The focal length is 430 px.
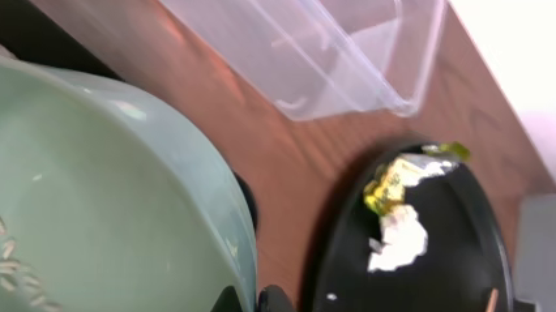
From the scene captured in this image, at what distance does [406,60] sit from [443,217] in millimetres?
238

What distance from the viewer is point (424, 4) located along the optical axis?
0.326m

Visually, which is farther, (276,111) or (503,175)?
(503,175)

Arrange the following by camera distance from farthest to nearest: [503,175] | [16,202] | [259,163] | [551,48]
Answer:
1. [503,175]
2. [551,48]
3. [259,163]
4. [16,202]

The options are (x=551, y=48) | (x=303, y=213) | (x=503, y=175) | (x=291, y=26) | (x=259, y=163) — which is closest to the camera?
(x=291, y=26)

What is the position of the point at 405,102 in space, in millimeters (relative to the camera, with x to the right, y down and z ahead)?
(78, -33, 267)

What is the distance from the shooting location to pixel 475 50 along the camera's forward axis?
60.6 centimetres

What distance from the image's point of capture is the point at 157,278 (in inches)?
5.51

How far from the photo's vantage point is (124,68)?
0.247 m

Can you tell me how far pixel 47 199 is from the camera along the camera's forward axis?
13.8 cm

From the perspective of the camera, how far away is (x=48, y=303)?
142 millimetres

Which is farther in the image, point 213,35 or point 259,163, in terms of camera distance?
point 259,163

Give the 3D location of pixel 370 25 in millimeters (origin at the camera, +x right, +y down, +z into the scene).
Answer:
(76, -109, 359)

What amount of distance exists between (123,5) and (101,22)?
2.0cm

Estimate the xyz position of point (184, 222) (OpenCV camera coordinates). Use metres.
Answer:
(-0.029, 0.021, 0.131)

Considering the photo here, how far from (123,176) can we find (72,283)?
4.5 cm

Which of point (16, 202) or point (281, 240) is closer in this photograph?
point (16, 202)

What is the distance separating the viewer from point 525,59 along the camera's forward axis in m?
0.600

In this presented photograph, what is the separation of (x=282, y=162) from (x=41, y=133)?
0.215 metres

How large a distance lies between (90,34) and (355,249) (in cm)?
26.3

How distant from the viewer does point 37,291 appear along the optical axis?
142mm

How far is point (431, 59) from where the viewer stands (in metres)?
0.297

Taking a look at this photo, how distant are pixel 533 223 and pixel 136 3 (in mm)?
618
